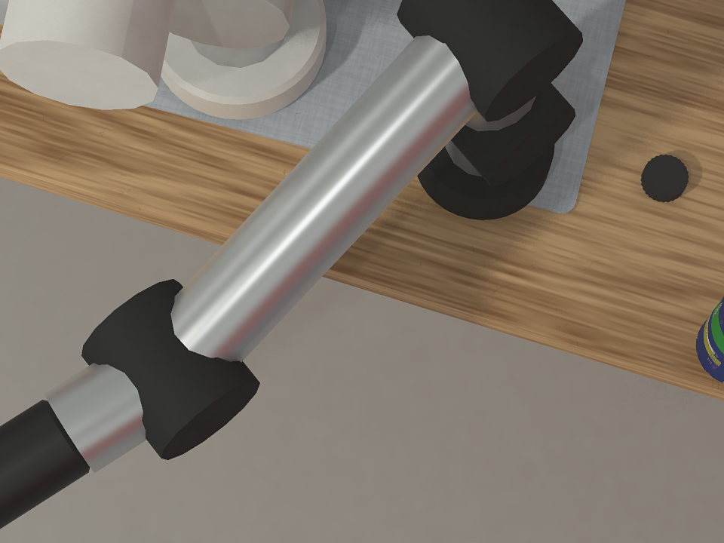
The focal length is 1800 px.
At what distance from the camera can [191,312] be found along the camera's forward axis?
1.043 m

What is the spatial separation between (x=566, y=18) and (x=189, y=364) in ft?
0.956

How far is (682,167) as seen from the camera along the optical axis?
4.124ft

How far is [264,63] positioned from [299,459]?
0.847m

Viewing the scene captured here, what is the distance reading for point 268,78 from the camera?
4.074 ft

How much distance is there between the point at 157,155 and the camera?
1.264m

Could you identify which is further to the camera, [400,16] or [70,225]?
[70,225]

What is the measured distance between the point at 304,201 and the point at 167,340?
4.46 inches

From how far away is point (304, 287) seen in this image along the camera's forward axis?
1048 mm

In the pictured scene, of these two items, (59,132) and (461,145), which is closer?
(461,145)

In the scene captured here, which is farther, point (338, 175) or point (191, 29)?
point (191, 29)

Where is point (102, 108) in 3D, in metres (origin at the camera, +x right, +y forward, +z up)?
(-0.155, 1.080, 0.098)

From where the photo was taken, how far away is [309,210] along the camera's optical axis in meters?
1.028

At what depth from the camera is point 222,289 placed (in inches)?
40.89

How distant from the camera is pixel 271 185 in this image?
125.9 centimetres

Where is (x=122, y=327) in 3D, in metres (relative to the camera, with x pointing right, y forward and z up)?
(-0.139, 1.045, -0.033)

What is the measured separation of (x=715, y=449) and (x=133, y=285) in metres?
0.686
